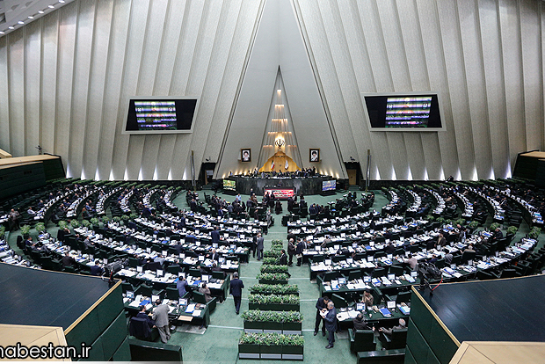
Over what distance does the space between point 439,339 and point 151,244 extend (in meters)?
11.0

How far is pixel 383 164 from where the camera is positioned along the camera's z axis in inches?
1151

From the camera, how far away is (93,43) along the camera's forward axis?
2354 centimetres

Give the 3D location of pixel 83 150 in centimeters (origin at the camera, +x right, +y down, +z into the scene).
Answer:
(-1847, -305, 2775)

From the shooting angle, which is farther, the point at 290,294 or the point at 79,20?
the point at 79,20

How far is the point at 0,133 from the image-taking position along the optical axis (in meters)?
26.4

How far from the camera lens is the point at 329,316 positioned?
6.74 metres

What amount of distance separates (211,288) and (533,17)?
92.4 feet

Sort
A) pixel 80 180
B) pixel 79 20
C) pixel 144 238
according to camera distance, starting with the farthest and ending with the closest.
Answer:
pixel 80 180 → pixel 79 20 → pixel 144 238

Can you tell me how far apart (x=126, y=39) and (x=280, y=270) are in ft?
77.0

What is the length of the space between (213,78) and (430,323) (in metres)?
26.5

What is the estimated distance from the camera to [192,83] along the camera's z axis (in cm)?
2660

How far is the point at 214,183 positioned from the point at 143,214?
42.7ft

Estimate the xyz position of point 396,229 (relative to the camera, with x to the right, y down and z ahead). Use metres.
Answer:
(6.50, 2.46, 14.97)

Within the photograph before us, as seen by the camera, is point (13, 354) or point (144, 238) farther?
point (144, 238)

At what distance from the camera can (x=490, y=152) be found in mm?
25620

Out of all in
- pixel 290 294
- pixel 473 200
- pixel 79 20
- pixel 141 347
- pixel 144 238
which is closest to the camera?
pixel 141 347

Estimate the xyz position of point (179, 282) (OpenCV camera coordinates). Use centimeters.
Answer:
(-275, 298, 838)

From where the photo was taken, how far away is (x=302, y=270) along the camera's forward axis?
11457 mm

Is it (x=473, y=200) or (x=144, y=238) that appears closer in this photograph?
(x=144, y=238)

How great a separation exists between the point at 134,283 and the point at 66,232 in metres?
6.44

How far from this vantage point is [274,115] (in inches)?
1323

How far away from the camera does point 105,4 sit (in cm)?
2275
